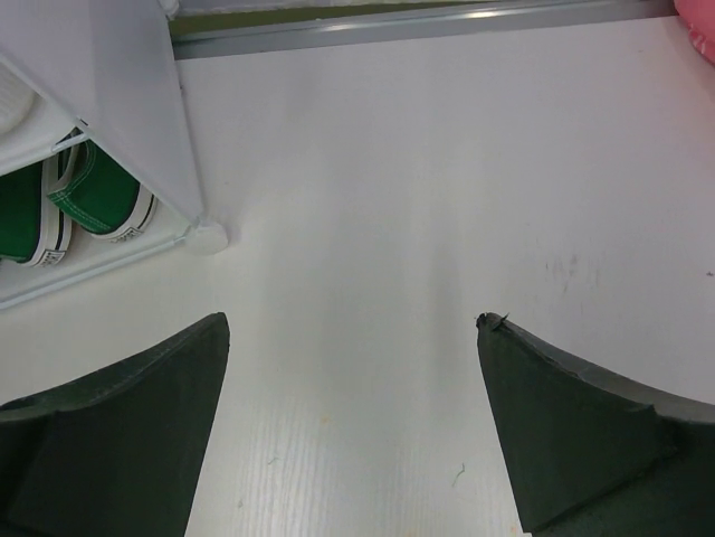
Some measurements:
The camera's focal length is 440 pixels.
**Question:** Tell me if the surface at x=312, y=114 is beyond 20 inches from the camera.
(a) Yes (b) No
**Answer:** b

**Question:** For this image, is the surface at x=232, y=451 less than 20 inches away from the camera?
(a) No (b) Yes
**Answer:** b

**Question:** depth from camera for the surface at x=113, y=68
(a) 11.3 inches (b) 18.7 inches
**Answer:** a

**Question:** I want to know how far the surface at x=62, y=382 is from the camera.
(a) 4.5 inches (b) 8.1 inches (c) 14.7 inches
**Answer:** c

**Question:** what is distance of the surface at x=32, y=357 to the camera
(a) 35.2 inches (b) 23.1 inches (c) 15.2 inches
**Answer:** c

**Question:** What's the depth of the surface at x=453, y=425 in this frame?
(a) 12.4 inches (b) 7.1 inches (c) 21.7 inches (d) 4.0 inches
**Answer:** a

